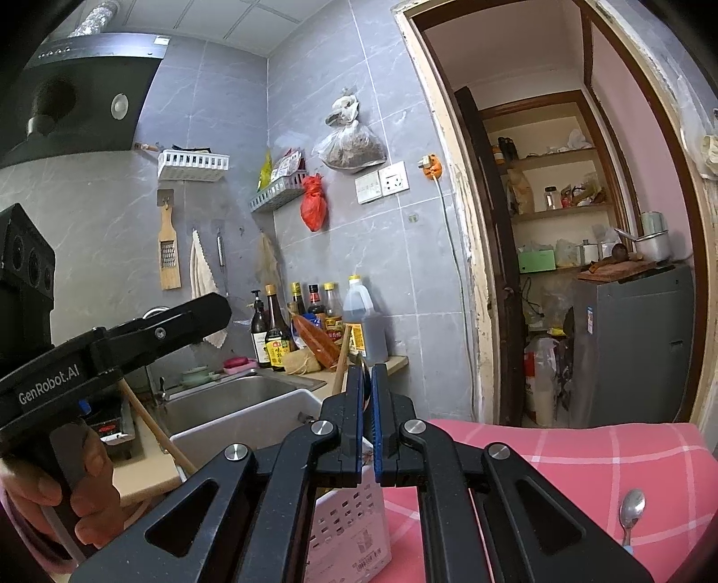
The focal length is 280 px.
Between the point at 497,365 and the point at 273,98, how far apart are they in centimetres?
144.5

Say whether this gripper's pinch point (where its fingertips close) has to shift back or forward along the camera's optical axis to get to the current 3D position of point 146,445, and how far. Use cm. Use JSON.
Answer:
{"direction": "forward", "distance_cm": 22.7}

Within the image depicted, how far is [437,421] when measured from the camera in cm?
40.9

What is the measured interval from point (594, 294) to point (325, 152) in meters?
1.025

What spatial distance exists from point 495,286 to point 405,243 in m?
0.268

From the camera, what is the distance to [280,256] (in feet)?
3.550

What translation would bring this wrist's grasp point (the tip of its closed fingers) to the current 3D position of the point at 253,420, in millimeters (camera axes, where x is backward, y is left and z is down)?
(-44, 78, 48)

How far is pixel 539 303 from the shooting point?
65.41 inches

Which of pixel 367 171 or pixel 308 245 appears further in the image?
pixel 308 245

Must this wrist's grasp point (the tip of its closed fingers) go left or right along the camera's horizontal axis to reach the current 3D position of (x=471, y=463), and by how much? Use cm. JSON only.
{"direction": "right", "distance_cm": 3.2}

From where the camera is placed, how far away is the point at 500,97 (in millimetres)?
1379

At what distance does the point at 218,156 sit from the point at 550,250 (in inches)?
70.18

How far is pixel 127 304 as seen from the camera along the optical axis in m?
0.628

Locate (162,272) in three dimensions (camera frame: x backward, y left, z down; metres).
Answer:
(-0.722, 0.641, -0.098)

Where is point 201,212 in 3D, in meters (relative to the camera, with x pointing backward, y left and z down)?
(-0.840, 0.574, -0.324)

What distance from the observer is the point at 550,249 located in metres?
1.413

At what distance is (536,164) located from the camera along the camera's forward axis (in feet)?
4.853

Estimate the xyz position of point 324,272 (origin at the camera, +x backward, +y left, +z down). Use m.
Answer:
(-0.944, 0.125, -0.104)

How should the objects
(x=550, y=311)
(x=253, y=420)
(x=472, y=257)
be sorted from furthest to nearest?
(x=550, y=311)
(x=472, y=257)
(x=253, y=420)

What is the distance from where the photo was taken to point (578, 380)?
39.15 inches

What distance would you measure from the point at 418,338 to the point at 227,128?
3.683 ft

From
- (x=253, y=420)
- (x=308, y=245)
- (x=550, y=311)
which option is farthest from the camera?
(x=550, y=311)

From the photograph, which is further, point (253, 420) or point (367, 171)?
point (367, 171)

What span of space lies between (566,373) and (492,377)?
1.061 m

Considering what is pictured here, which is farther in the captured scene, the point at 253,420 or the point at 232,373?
the point at 232,373

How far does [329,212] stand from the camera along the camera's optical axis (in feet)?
2.925

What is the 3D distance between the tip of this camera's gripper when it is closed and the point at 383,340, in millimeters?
643
